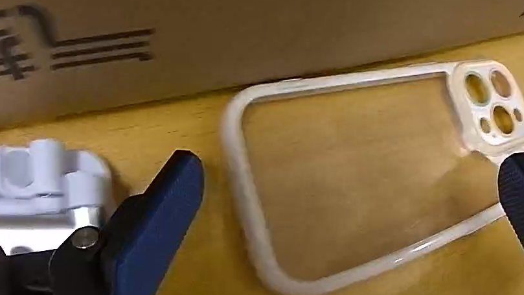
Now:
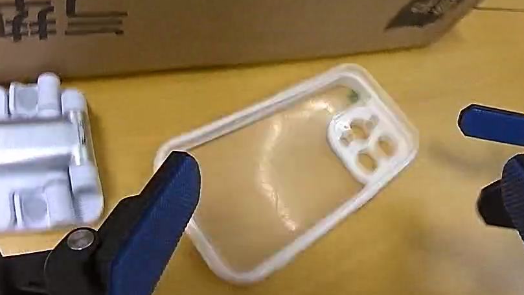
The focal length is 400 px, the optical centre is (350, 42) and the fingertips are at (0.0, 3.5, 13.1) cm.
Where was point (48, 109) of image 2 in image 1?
[45, 196]
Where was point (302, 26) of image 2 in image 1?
[417, 13]
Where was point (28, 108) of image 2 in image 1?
[20, 186]
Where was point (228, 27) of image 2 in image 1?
[316, 21]
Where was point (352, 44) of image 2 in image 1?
[477, 33]
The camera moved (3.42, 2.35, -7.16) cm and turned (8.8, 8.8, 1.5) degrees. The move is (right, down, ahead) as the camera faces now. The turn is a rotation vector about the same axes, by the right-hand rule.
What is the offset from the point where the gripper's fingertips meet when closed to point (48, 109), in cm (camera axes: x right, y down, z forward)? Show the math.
Match in image 1: (45, 196)
Lens distortion: too large to triangulate
Estimated depth ≈ 13.2 cm
Right of the camera ≈ -12.8 cm
Down from the camera ≈ 2.8 cm
From the fingertips = (right, down, depth) − fingertips = (-12.8, 2.8, 13.2) − (0.0, 3.5, 13.1) = (-12.8, -0.7, 0.1) cm
Would closing now pinch that exact spot? no
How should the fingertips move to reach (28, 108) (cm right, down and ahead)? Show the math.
Match in image 1: (20, 186)
Lens distortion: too large to triangulate
Estimated depth ≈ 12.8 cm
Right of the camera ≈ -13.8 cm
Down from the camera ≈ 2.8 cm
From the fingertips = (right, down, depth) − fingertips = (-13.8, 2.8, 12.8) − (0.0, 3.5, 13.1) = (-13.8, -0.7, -0.3) cm
Would closing now pinch that exact spot? no
